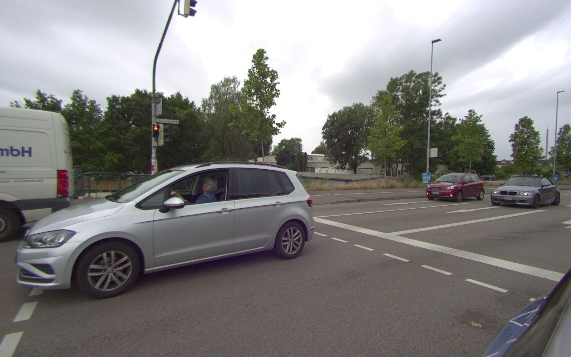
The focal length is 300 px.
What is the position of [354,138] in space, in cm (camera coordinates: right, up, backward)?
(1263, 620, -5148)

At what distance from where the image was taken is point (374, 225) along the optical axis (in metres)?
8.27

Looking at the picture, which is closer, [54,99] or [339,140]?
[54,99]

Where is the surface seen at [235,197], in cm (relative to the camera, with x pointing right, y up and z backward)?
(-75, -34, -472)

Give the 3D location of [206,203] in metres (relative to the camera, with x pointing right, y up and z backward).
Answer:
(-1.03, -0.37, -4.07)

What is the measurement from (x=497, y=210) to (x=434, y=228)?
611 centimetres

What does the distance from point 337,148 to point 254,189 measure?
49.2 m

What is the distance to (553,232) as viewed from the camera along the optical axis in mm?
7341

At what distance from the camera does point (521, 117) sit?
38.0m

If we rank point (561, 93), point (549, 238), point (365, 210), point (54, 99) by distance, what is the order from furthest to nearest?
1. point (561, 93)
2. point (54, 99)
3. point (365, 210)
4. point (549, 238)

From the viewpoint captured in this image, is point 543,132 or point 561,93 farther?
point 561,93

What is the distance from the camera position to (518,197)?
42.5 feet

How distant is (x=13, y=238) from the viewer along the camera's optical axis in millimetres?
5820

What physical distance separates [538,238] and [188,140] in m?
43.4

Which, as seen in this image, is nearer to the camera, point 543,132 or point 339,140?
point 543,132

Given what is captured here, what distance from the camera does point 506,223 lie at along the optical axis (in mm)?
8867

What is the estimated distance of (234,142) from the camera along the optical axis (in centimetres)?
4054

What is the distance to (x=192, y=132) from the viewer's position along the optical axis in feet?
142

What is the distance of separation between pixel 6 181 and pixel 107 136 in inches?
1304

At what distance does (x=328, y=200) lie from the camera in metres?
14.3

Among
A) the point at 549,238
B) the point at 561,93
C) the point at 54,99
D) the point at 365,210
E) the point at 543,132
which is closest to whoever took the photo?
the point at 549,238

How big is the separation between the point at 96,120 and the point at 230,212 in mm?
42832

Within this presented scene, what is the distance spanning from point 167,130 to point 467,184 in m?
33.3
